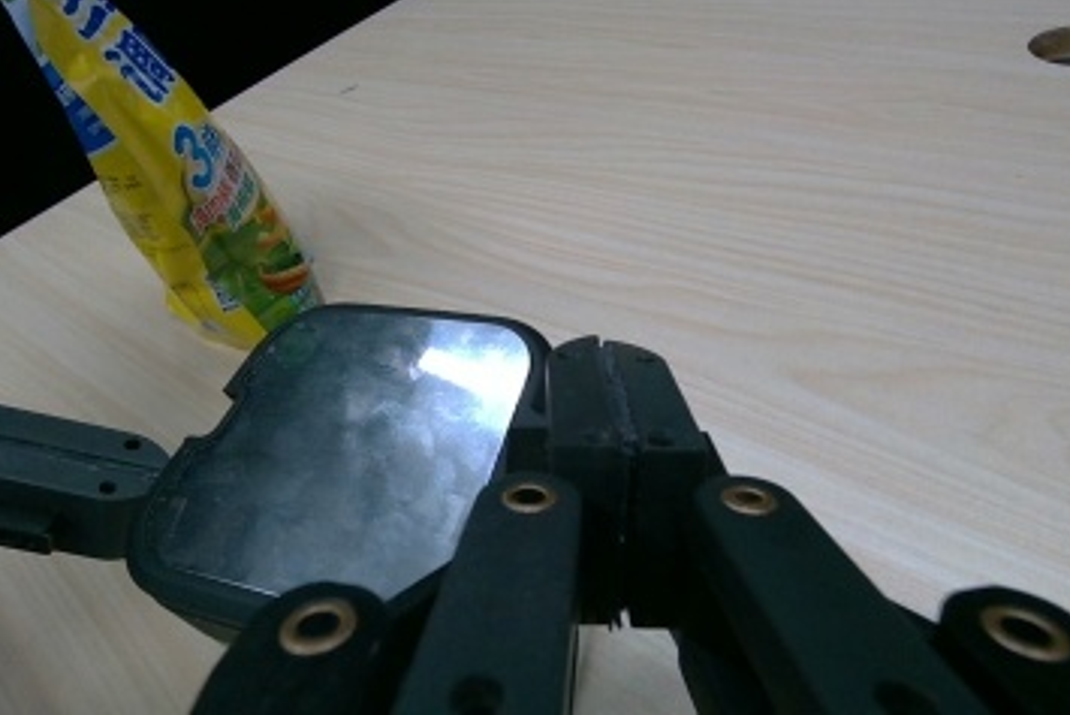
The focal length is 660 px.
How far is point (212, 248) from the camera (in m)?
0.251
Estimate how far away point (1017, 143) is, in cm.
29.3
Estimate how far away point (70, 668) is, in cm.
20.6
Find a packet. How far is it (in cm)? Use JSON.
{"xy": [185, 191], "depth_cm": 23.4}
